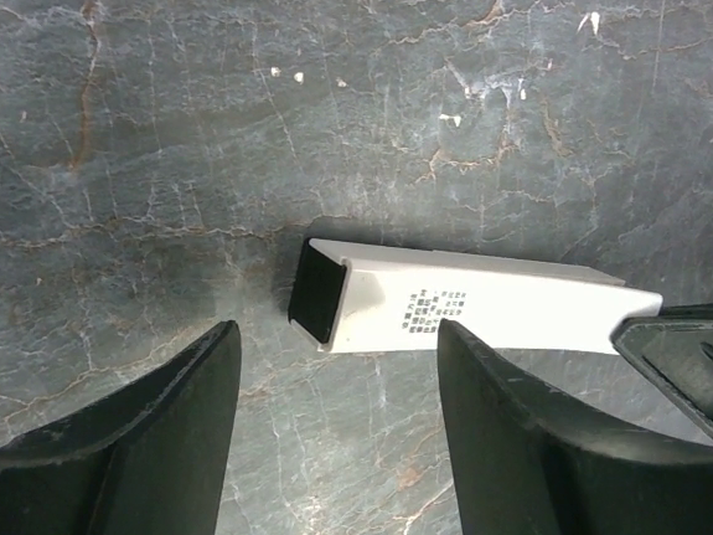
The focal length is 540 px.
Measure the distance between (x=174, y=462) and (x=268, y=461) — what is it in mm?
105

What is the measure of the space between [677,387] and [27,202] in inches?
9.37

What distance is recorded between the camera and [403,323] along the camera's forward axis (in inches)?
6.54

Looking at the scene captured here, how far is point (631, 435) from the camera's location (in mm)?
76

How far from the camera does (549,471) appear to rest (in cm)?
6.9

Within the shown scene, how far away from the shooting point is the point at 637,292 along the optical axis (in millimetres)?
218

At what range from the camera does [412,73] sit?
16.6 cm

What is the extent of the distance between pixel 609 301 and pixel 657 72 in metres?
0.10

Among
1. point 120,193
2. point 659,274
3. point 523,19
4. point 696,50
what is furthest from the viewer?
point 659,274

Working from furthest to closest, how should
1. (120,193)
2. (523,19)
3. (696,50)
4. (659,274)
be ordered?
1. (659,274)
2. (696,50)
3. (523,19)
4. (120,193)

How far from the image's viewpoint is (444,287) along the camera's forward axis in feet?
0.56

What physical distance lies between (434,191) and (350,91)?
4.9 cm

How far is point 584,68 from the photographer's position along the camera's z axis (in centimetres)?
20.6

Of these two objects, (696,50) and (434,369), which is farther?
(696,50)

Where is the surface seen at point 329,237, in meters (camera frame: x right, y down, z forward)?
(-0.009, -0.009, 0.169)

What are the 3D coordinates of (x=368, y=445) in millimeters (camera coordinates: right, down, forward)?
(5, 71, 213)

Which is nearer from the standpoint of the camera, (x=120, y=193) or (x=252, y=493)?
(x=120, y=193)

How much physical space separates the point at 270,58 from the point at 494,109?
8.5 centimetres

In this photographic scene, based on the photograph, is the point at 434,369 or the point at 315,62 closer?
the point at 315,62

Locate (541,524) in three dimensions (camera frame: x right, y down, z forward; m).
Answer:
(0.025, 0.035, 0.072)

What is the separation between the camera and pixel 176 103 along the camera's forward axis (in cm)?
13.2

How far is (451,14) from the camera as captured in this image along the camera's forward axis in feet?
0.54

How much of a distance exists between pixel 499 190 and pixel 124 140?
13.4 cm
